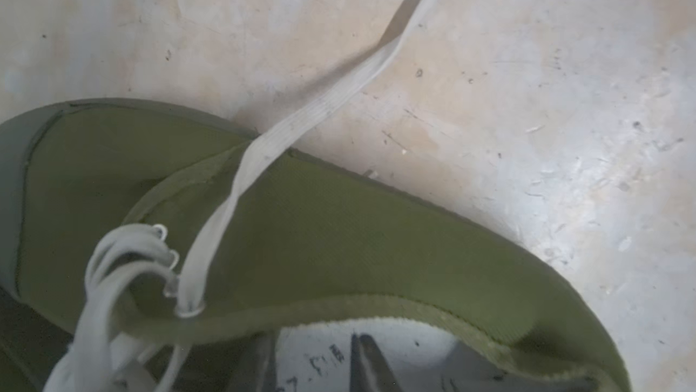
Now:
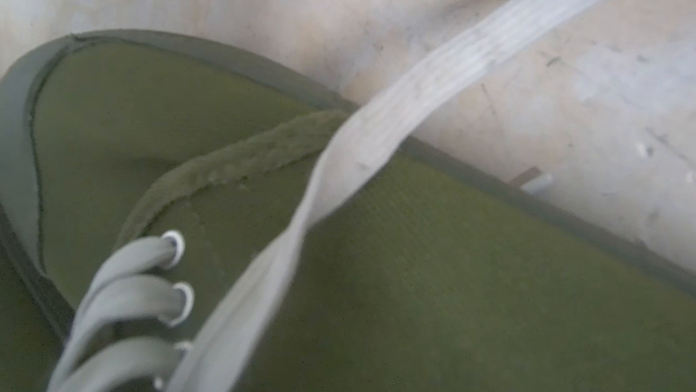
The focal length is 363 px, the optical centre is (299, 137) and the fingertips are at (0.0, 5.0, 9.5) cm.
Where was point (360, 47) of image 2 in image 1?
[240, 93]
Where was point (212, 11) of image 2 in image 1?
[137, 70]
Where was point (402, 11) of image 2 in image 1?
[262, 73]
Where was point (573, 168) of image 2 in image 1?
[355, 154]
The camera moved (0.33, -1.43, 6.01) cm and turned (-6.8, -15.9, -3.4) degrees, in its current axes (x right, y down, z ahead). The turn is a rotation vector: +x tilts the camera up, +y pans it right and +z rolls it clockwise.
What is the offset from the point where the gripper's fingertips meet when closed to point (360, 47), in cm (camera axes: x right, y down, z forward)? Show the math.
Match in image 1: (240, 93)
Lens distortion: small
With the camera's turn undone = (240, 93) rotated by (6.8, 15.9, 3.4) degrees = (345, 48)
Shift in x = 345 - 360 = -15 px
Pixels from centre = 345 - 299 = 46 px
Depth = (focal length · move right - pixels from centre · move ahead) / shift = (363 · 0.33 - 46 · 6.01) / (-15) = (119.79 - 276.46) / (-15) = -156.67 / (-15) = 10.4 cm
Right of the camera ≈ 1.7 cm
Down from the camera ≈ -2.4 cm
From the fingertips = (right, down, depth) - fingertips = (1.7, -2.4, 10.4) - (0.0, 5.0, 9.5) = (1.7, -7.4, 0.9) cm
Would closing now pinch that exact spot? no
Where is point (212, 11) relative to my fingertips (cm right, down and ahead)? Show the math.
Match in image 1: (137, 70)
Lens distortion: small
With the camera's turn undone = (137, 70) rotated by (6.8, 15.9, 3.4) degrees = (249, 25)
Shift in x = 249 - 212 = 37 px
Pixels from centre = 249 - 299 = -50 px
Depth = (focal length · move right - pixels from centre · move ahead) / shift = (363 · 0.33 - (-50) · 6.01) / 37 = (119.79 - (-300.5)) / 37 = 420.29 / 37 = 11.4 cm
Right of the camera ≈ -2.8 cm
Down from the camera ≈ -3.7 cm
From the fingertips = (right, down, depth) - fingertips = (-2.8, -3.7, 11.4) - (0.0, 5.0, 9.5) = (-2.8, -8.7, 1.9) cm
Would closing now pinch that exact spot? no
